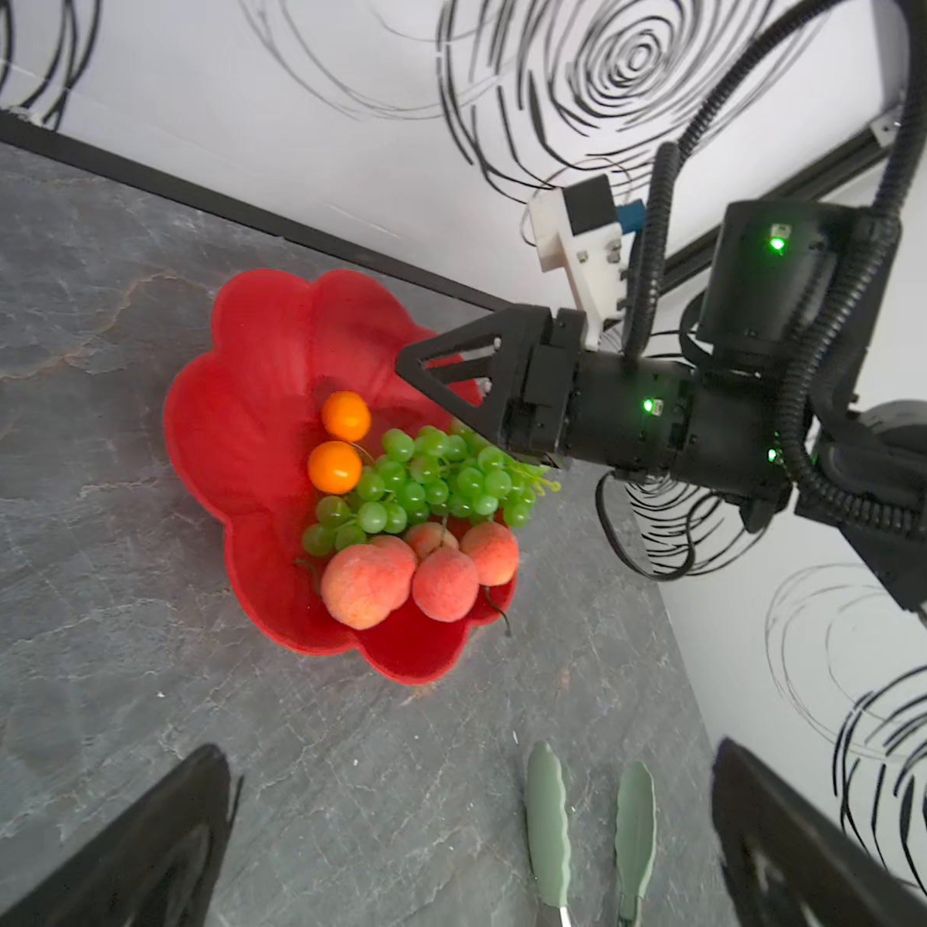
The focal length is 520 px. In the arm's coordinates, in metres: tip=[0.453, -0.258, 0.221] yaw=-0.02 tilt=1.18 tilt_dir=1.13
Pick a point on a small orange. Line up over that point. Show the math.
Small orange: pixel (347, 413)
Where the gripper would land: (121, 795)
Gap right in the image ≈ 0.062 m
Gap up in the image ≈ 0.202 m
Image right, in the arm's axes = (cos(yaw), sin(yaw)) = (cos(-0.02), sin(-0.02)) = (1.000, -0.020)
Image up, in the arm's axes = (-sin(yaw), cos(yaw)) = (0.020, 1.000)
Move = gap right * image right + gap up * image up = 0.062 * (1.000, -0.020) + 0.202 * (0.020, 1.000) = (0.066, 0.201) m
New position = tip + move = (0.453, -0.258) + (0.066, 0.201) = (0.519, -0.057) m
Length of the move = sqrt(0.066^2 + 0.201^2) = 0.212 m
Lined up before the move (within 0.02 m)? 0.212 >= 0.02, so no
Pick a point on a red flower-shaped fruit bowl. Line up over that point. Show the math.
Red flower-shaped fruit bowl: pixel (305, 339)
Where the gripper would land: (121, 795)
Gap right in the image ≈ 0.027 m
Gap up in the image ≈ 0.245 m
Image right, in the arm's axes = (cos(yaw), sin(yaw)) = (cos(-0.02), sin(-0.02)) = (1.000, -0.020)
Image up, in the arm's axes = (-sin(yaw), cos(yaw)) = (0.020, 1.000)
Move = gap right * image right + gap up * image up = 0.027 * (1.000, -0.020) + 0.245 * (0.020, 1.000) = (0.032, 0.244) m
New position = tip + move = (0.453, -0.258) + (0.032, 0.244) = (0.485, -0.014) m
Length of the move = sqrt(0.032^2 + 0.244^2) = 0.246 m
Lined up before the move (within 0.02 m)? 0.246 >= 0.02, so no
